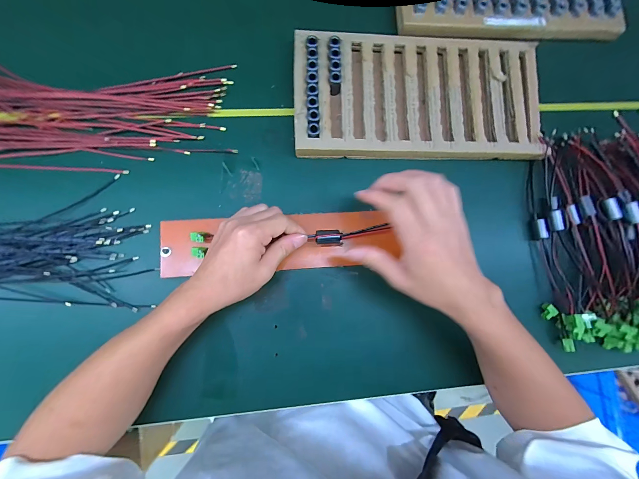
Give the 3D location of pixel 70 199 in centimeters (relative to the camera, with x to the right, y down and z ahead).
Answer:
(-31.9, -5.1, 34.4)

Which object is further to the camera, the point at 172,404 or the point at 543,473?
the point at 172,404

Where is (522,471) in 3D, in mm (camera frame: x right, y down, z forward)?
(195, 223, 259)

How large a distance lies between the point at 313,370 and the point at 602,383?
33.61 inches

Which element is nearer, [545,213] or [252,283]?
[252,283]

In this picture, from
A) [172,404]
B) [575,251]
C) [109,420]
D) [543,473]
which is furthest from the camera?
[575,251]

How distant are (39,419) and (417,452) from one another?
380mm

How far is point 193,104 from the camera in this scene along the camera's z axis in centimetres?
36.8

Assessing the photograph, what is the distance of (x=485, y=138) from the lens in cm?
37.7

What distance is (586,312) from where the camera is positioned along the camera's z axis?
0.364m

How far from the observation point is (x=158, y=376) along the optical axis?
0.306 metres

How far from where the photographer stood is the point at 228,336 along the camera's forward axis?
1.115 ft

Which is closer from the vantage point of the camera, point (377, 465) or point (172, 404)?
point (377, 465)

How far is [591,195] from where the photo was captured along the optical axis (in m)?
0.370

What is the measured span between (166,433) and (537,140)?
1058 millimetres

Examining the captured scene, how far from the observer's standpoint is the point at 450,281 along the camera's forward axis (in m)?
0.258

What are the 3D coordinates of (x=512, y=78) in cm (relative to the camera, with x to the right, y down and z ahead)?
(28.8, -24.0, 40.1)

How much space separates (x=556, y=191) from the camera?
39.3cm

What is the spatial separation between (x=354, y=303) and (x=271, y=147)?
244 mm

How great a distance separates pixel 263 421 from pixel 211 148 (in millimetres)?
376

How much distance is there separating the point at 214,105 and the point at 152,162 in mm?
114

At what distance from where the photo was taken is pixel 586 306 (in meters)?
0.376

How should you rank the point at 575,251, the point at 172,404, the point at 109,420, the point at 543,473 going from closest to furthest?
the point at 543,473 → the point at 109,420 → the point at 172,404 → the point at 575,251
